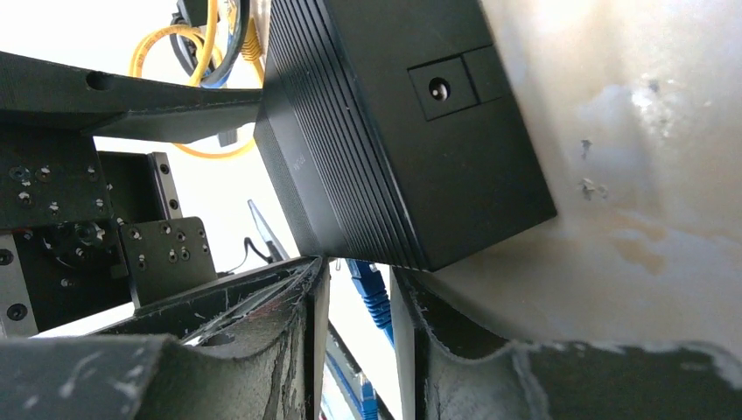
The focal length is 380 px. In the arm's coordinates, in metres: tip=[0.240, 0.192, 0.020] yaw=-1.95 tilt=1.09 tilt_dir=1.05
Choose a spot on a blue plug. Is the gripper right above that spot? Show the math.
Blue plug: pixel (371, 293)
Spot straight below the gripper: (361, 264)
Gap right in the picture ≈ 0.012 m
Gap up in the picture ≈ -0.003 m
Picture right, in the arm's axes = (cos(yaw), sin(yaw)) = (cos(-1.95), sin(-1.95)) = (-0.370, -0.929)
Picture up, in the arm's axes = (-sin(yaw), cos(yaw)) = (0.929, -0.370)
Move = gap right × picture right + gap up × picture up = 0.012 × (-0.370, -0.929) + (-0.003) × (0.929, -0.370) = (-0.007, -0.010) m
Goal = tip + move = (0.240, 0.192) + (-0.007, -0.010) = (0.233, 0.182) m
Length of the move = √((-0.007)² + (-0.010)²) = 0.012 m
Lined up (within 0.02 m)? 0.012 < 0.02, so yes
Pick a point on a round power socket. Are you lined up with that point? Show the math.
Round power socket: pixel (437, 88)
Spot straight below the gripper: (361, 264)
Gap right in the picture ≈ 0.037 m
Gap up in the picture ≈ 0.089 m
Picture right, in the arm's axes = (cos(yaw), sin(yaw)) = (cos(-1.95), sin(-1.95)) = (-0.370, -0.929)
Picture up, in the arm's axes = (-sin(yaw), cos(yaw)) = (0.929, -0.370)
Move = gap right × picture right + gap up × picture up = 0.037 × (-0.370, -0.929) + 0.089 × (0.929, -0.370) = (0.069, -0.067) m
Goal = tip + move = (0.240, 0.192) + (0.069, -0.067) = (0.309, 0.125) m
Length of the move = √(0.069² + (-0.067)²) = 0.096 m
Lined up (within 0.02 m)? 0.096 ≥ 0.02, so no
